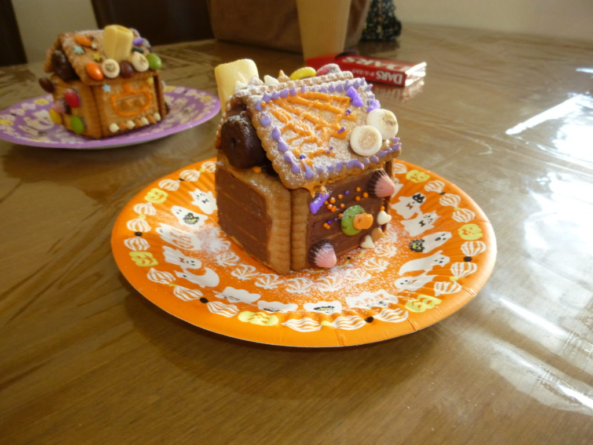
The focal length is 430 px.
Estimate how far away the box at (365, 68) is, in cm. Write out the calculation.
Endpoints: (305, 62), (424, 76)
Real span: about 15.5 cm
Span in the image = sqrt((424 - 305)^2 + (76 - 62)^2) = 120 px
Distance = focal length * real span / span in the image = 430 * 15.5 / 120 = 55.5 cm
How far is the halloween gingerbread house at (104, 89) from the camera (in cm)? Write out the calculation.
Endpoints: (39, 81), (162, 82)
Real span: about 10.2 cm
Span in the image = sqrt((162 - 39)^2 + (82 - 81)^2) = 123 px
Distance = focal length * real span / span in the image = 430 * 10.2 / 123 = 35.7 cm
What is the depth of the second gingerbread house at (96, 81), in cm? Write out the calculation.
Endpoints: (39, 83), (162, 83)
Real span: about 10.2 cm
Span in the image = 162 - 39 = 123 px
Distance = focal length * real span / span in the image = 430 * 10.2 / 123 = 35.7 cm
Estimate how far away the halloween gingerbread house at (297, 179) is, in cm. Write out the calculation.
Endpoints: (307, 68), (307, 267)
Real span: about 9.5 cm
Span in the image = 267 - 68 = 199 px
Distance = focal length * real span / span in the image = 430 * 9.5 / 199 = 20.5 cm
